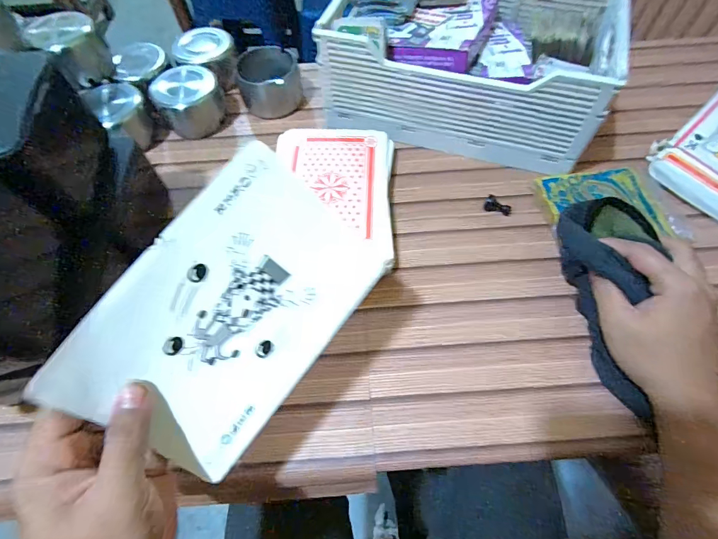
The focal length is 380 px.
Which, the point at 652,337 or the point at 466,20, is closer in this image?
the point at 652,337

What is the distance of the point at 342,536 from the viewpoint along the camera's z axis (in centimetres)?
43.5

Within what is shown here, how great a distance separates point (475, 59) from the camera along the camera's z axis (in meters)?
0.43

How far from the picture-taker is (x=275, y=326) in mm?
254

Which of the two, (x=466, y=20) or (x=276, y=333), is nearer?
(x=276, y=333)

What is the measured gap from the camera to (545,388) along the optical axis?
12.96 inches

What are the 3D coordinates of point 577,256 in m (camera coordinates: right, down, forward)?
(0.204, -0.012, 0.353)

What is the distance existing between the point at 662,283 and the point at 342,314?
248 mm

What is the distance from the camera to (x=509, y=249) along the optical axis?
403 millimetres

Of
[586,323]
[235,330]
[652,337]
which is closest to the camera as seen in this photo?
[235,330]

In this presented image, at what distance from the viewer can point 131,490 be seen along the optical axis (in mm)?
193

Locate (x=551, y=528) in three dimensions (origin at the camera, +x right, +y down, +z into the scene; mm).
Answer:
(182, 245, 359)

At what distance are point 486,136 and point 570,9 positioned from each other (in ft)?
0.63

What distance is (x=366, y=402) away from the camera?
12.82 inches

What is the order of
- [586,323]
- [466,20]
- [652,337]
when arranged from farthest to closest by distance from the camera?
1. [466,20]
2. [586,323]
3. [652,337]

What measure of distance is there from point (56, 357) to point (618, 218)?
1.477 feet

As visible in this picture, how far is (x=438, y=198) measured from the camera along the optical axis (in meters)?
0.44

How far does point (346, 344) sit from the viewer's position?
0.34m

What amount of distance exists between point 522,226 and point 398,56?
9.21 inches

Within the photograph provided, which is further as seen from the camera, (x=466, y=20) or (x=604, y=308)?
(x=466, y=20)

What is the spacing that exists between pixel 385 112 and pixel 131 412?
15.83 inches

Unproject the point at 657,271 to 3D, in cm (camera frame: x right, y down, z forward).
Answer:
(23.5, 0.2, 29.8)

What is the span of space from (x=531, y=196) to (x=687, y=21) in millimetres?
572
